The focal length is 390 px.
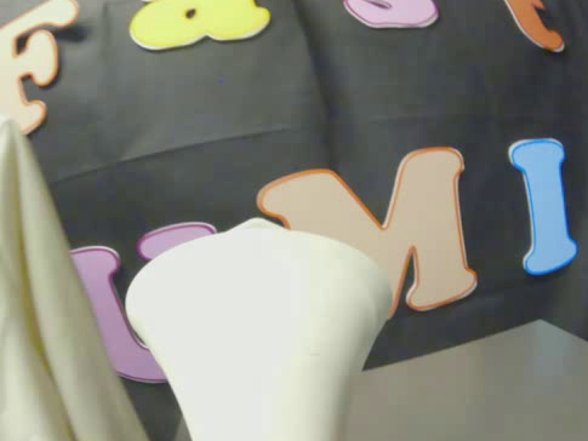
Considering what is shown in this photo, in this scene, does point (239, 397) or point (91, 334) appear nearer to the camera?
point (239, 397)

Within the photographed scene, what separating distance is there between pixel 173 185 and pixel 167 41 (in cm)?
31.0

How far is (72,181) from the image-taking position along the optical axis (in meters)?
0.56

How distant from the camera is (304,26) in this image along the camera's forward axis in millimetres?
634

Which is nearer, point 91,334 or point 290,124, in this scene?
point 91,334

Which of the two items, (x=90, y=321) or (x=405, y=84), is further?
(x=405, y=84)

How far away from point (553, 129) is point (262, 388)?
87.8 cm

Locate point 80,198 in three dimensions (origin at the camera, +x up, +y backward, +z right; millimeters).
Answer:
(57, -564, -339)

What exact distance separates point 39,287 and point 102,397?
10.3cm

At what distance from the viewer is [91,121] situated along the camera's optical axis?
567 mm

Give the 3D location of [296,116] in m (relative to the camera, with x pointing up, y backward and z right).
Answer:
(0.195, -0.615, 0.005)

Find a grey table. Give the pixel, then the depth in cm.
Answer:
[526,422], 28.6 cm

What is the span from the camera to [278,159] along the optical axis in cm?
60.5

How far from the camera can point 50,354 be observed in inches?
7.97

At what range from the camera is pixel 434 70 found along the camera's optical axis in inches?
25.87

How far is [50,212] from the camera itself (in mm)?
249

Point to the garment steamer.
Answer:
(266,361)

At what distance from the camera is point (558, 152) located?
68.5cm

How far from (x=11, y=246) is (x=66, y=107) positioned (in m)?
0.48
